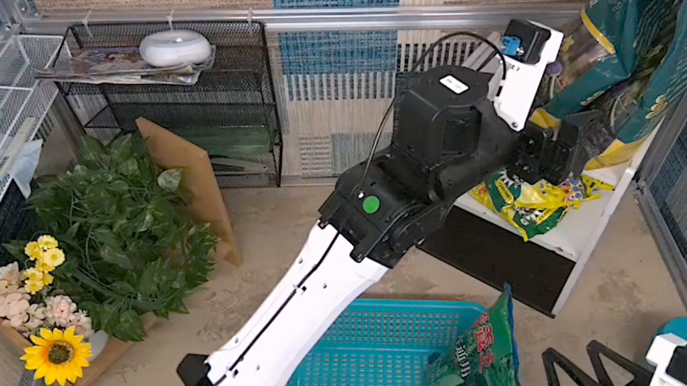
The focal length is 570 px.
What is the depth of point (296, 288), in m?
0.486
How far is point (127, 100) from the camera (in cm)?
110.4
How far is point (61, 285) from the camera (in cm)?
75.3
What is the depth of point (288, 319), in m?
0.486
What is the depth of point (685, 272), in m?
1.128
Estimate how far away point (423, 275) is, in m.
1.075
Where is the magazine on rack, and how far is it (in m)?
(121, 64), 0.912 m
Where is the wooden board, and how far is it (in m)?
(193, 163), 0.876 m
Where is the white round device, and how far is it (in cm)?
(171, 47), 88.2 cm
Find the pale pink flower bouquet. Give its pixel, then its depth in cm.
(5, 293), 76.0 cm
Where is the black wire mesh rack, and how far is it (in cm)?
(229, 112), 112.8 cm
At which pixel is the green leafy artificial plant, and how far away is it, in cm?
(127, 241), 78.8 cm
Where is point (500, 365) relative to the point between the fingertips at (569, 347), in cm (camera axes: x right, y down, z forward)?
-5.9, 3.8, 7.7
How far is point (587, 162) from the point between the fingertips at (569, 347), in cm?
23.1
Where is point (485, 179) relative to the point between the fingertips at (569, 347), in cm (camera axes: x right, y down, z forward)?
-12.4, -18.1, -11.9
